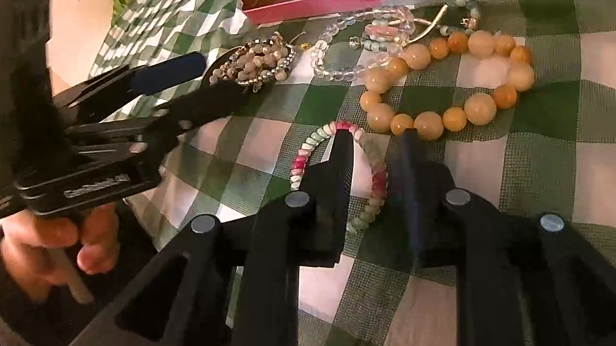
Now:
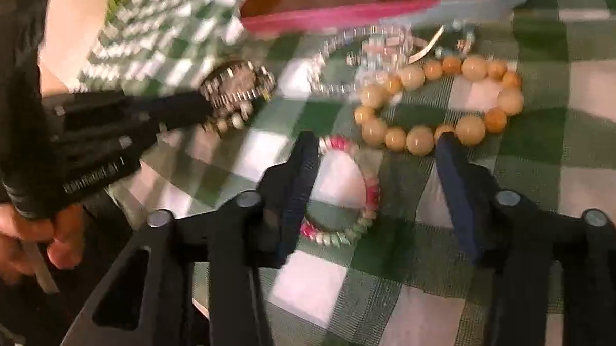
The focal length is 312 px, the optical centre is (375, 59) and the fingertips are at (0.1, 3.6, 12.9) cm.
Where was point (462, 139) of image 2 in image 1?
[471, 118]
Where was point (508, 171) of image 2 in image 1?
[519, 149]
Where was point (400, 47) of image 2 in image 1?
[403, 28]
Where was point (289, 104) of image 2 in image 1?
[292, 91]
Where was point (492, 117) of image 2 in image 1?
[502, 93]
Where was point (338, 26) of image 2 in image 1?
[340, 10]
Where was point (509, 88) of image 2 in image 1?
[519, 63]
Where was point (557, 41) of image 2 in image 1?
[566, 13]
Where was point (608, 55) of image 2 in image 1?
out of view
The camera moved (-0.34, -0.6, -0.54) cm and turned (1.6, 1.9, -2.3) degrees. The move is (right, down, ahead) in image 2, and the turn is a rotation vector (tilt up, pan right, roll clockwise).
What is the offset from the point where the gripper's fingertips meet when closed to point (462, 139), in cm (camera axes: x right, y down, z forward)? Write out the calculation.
In image 1: (471, 118)
Lens distortion: too large to triangulate
Depth by eye ≈ 12.6 cm
Right of the camera ≈ 3.7 cm
Down from the camera ≈ 3.4 cm
From the fingertips = (right, down, depth) - fingertips = (3.7, 3.4, 12.6) - (0.1, 3.6, 12.9) = (3.6, -0.2, -0.3) cm
Would closing now pinch that exact spot? maybe
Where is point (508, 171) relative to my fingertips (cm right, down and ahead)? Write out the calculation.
In image 1: (519, 149)
Lens distortion: too large to triangulate
Depth by eye ≈ 11.0 cm
Right of the camera ≈ 5.3 cm
Down from the camera ≈ 4.5 cm
From the fingertips = (right, down, depth) - fingertips = (5.3, 4.5, 11.0) - (0.1, 3.6, 12.9) = (5.2, 0.9, -1.9) cm
Would closing now pinch that exact spot? no
